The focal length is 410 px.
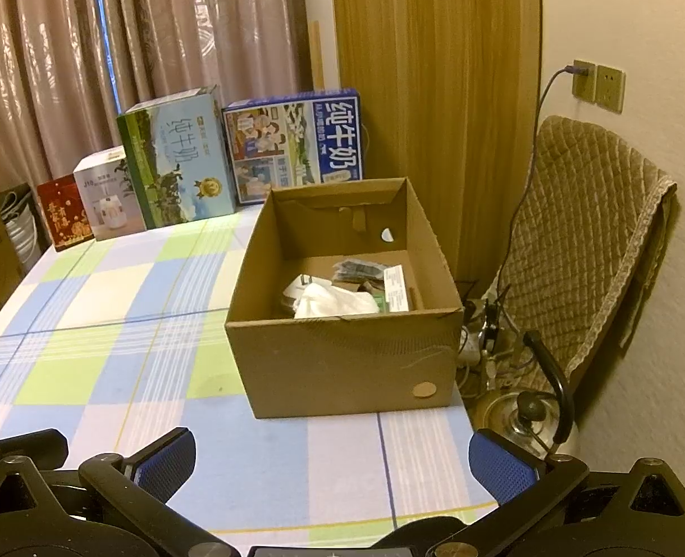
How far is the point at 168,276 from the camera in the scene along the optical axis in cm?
70.0

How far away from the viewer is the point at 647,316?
2.155 ft

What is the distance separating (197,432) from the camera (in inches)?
16.32

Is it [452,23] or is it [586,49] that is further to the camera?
[452,23]

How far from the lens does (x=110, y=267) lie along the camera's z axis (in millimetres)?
749

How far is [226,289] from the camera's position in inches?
25.53

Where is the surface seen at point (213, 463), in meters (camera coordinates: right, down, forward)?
(-0.131, 0.183, 0.380)

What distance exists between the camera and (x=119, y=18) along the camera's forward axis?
1276 mm

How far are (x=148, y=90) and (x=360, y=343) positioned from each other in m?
1.616

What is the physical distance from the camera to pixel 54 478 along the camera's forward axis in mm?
68

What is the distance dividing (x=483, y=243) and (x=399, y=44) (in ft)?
1.943

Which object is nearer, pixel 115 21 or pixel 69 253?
pixel 69 253

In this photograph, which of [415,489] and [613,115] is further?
[613,115]

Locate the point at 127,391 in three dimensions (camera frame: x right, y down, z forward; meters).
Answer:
(-0.275, 0.138, 0.472)

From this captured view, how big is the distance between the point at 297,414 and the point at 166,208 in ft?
2.004

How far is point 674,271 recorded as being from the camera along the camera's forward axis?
1.887ft

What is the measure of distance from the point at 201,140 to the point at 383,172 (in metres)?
0.433

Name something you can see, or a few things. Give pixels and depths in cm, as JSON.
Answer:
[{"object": "white labelled pack", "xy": [398, 285], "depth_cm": 53.8}, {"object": "dark packet", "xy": [359, 271], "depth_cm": 61.1}, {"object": "checked table", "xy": [109, 347], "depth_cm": 54.9}]
